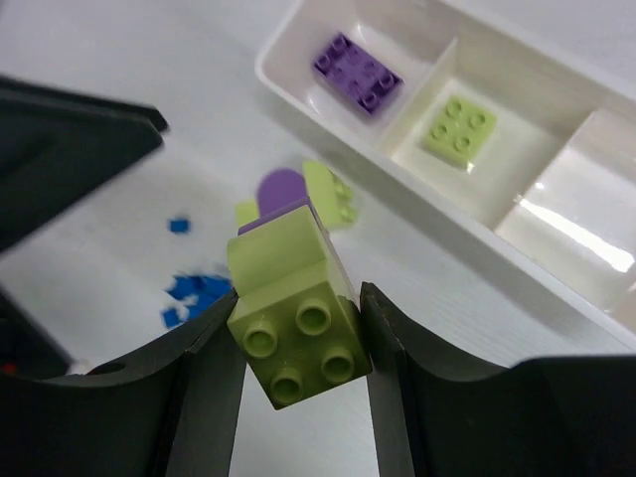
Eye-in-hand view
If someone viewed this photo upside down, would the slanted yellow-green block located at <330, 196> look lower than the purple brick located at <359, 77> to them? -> no
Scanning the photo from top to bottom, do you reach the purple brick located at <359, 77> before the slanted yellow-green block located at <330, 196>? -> yes
